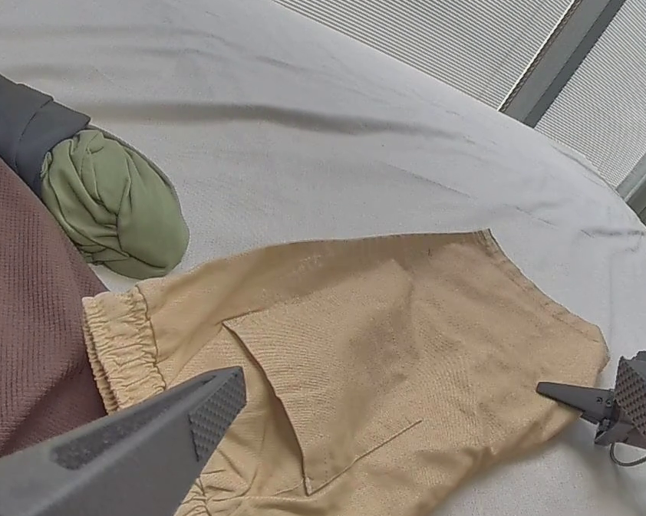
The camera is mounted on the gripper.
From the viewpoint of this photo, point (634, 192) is 1421 mm away.
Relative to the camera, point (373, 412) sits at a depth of 274 mm.
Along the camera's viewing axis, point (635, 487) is 313 mm out.
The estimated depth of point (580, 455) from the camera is 327 mm.
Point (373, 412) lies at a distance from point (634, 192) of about 1815 mm.
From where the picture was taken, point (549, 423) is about 320 mm away.
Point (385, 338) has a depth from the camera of 320 mm.
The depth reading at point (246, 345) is 246 mm.
